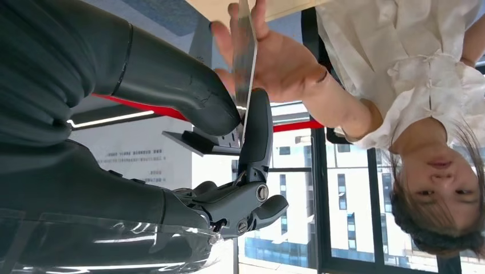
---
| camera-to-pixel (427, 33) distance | 536mm |
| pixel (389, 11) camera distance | 549mm |
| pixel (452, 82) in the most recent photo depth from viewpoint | 531mm |
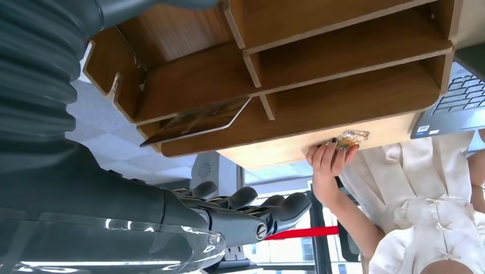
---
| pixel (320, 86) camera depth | 153mm |
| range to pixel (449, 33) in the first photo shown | 520mm |
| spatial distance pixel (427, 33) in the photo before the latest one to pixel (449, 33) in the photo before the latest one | 39mm |
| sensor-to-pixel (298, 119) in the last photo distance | 150mm |
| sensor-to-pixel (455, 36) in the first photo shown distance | 521mm |
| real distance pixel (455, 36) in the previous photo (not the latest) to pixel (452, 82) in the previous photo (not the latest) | 94mm |
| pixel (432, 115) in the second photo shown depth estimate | 355mm |
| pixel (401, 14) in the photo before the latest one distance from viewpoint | 544mm |
